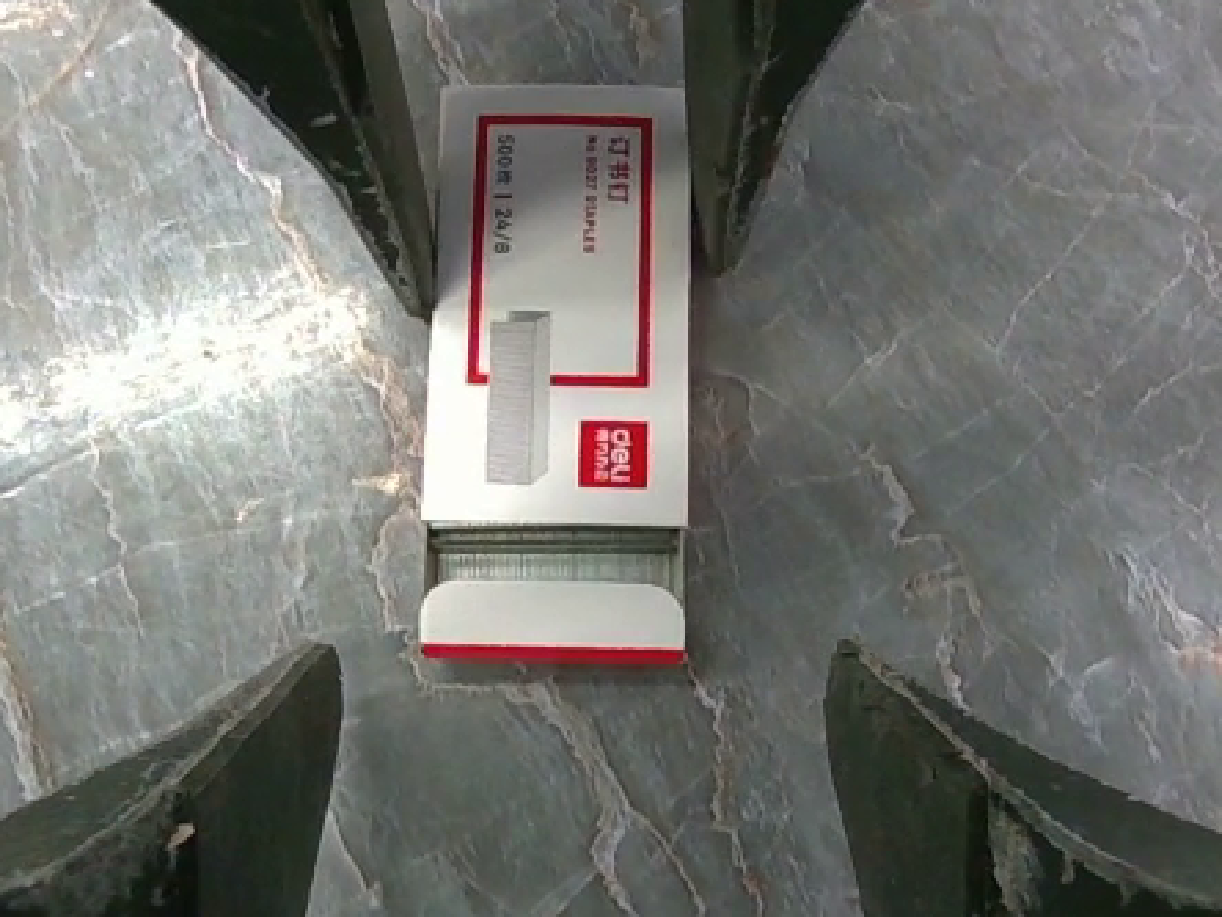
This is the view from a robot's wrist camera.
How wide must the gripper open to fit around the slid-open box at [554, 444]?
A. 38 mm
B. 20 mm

A.

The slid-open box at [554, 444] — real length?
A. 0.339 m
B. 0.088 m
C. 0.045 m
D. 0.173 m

B.

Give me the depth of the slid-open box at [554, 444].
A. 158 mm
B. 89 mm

A.

